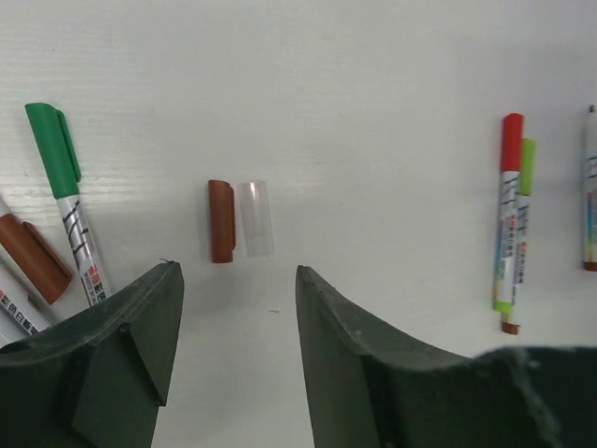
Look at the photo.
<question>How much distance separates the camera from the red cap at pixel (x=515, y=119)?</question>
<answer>approximately 28.4 centimetres</answer>
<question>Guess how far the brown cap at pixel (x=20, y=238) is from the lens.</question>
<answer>approximately 16.9 centimetres</answer>
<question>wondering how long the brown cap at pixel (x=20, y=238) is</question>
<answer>approximately 4.0 centimetres</answer>
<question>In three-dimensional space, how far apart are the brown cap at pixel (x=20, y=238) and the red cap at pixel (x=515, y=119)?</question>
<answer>approximately 31.8 centimetres</answer>
